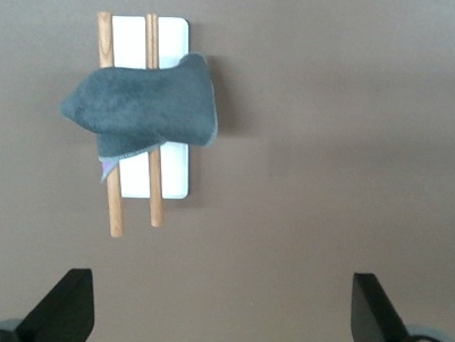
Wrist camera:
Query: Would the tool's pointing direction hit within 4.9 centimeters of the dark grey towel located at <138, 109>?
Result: Nope
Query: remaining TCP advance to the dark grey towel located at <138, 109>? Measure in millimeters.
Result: About 285 millimeters
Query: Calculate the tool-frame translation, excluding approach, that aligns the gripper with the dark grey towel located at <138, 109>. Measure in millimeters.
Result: Left: 104 millimeters; up: 59 millimeters
